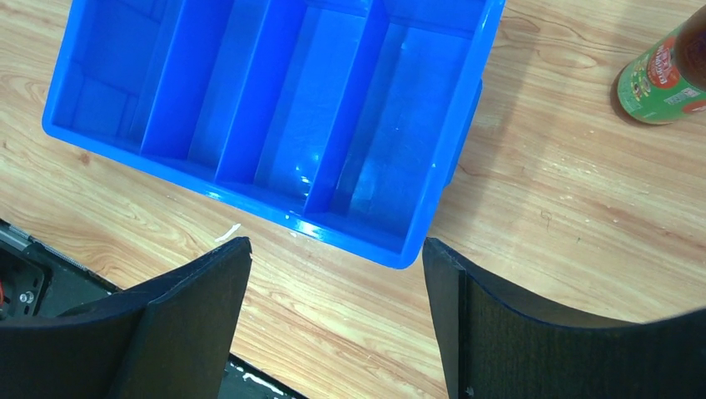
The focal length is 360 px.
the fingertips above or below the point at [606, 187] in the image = below
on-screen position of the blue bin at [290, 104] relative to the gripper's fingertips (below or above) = above
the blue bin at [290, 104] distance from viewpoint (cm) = 34
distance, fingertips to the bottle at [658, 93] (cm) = 22
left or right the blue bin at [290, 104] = left
